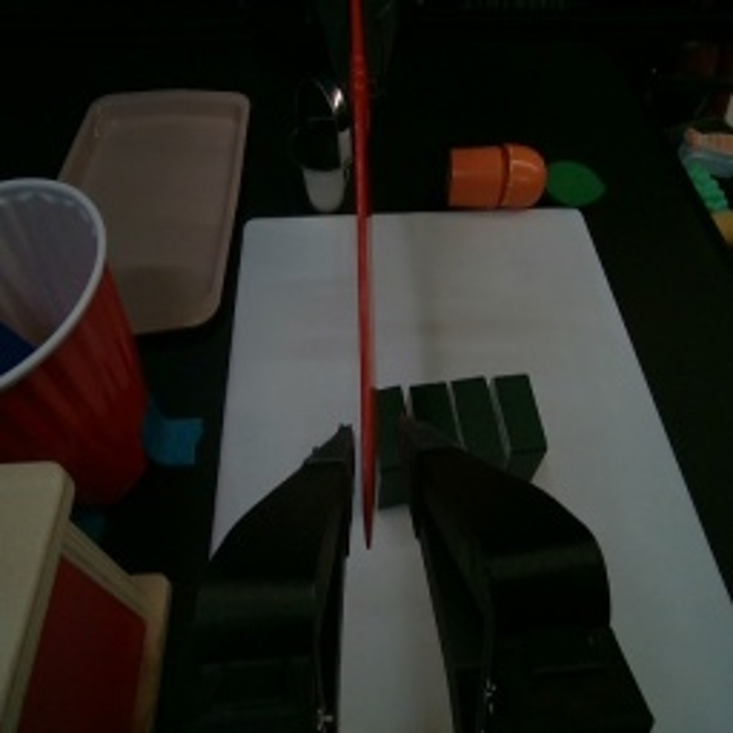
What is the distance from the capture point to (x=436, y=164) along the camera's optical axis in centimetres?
38.5

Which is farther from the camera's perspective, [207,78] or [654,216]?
[207,78]

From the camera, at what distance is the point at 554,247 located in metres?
0.339

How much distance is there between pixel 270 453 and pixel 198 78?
13.45 inches

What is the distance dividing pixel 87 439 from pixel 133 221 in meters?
0.193

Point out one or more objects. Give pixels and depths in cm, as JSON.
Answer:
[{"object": "orange toy", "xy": [493, 176], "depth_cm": 33.7}]

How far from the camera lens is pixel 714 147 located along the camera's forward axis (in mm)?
622

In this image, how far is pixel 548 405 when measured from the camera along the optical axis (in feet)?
0.905

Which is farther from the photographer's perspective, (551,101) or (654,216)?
(551,101)

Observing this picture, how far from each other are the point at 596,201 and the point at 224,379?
0.318m

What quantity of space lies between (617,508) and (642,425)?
51mm

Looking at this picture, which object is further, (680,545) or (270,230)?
(270,230)

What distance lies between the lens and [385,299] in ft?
1.021

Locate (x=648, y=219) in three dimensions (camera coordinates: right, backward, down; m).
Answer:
(0.233, -0.361, -0.097)

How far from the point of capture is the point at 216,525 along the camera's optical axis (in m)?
0.238

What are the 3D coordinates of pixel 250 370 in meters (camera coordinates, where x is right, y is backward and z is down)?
(-0.074, -0.282, -0.002)

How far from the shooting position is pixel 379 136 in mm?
402

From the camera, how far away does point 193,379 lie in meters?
0.283
